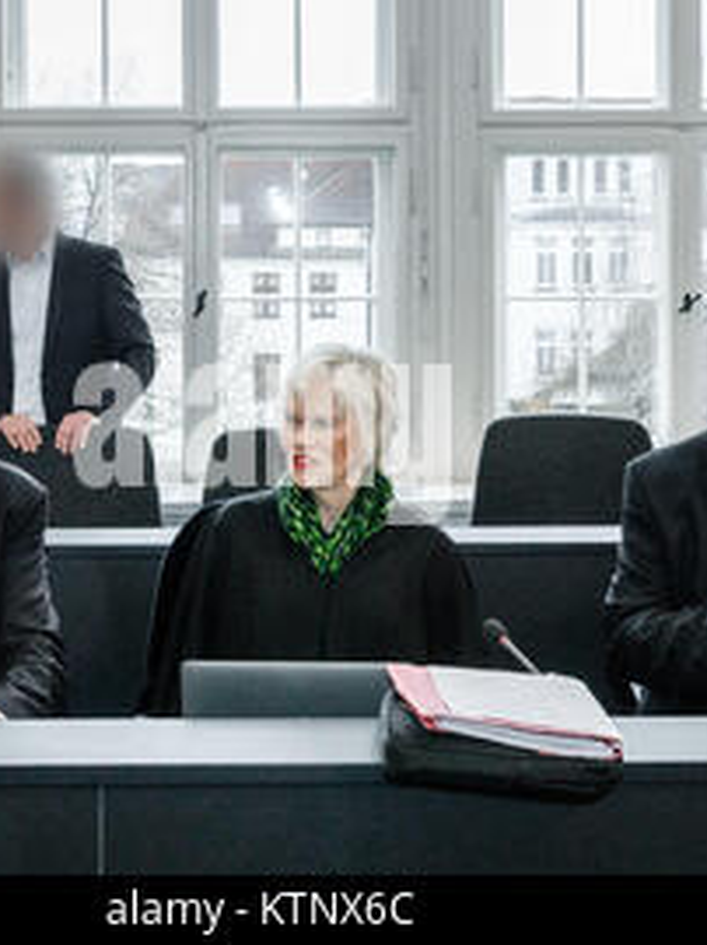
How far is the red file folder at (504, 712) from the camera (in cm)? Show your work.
Edge pixels: (396, 696), (612, 719)
True size: about 17.9 cm
Apparent size = sqrt((612 - 396)^2 + (719 - 696)^2) = 217 px
Focal length: about 1590 px
Distance from the camera = focal length * true size / apparent size = 1590 * 17.9 / 217 = 131.2 cm
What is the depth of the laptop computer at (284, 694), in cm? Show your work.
Edge pixels: (180, 690), (388, 690)
True size: about 19.5 cm
Apparent size = 388 - 180 = 208 px
Distance from the camera = focal length * true size / apparent size = 1590 * 19.5 / 208 = 149.1 cm
